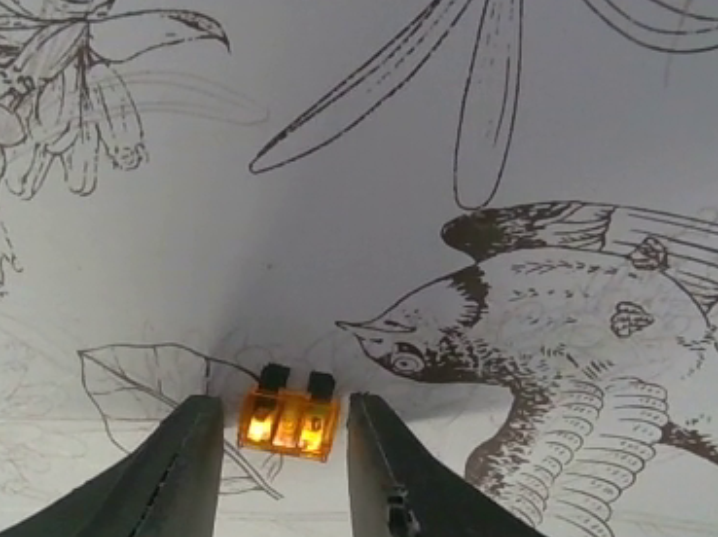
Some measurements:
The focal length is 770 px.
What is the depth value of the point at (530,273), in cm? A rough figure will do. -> 14 cm
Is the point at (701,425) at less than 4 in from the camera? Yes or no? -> no
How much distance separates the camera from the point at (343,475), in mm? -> 156 mm
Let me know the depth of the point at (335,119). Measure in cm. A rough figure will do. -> 13 cm
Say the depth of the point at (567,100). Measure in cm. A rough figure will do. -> 13 cm
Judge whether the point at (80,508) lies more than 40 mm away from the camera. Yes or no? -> yes
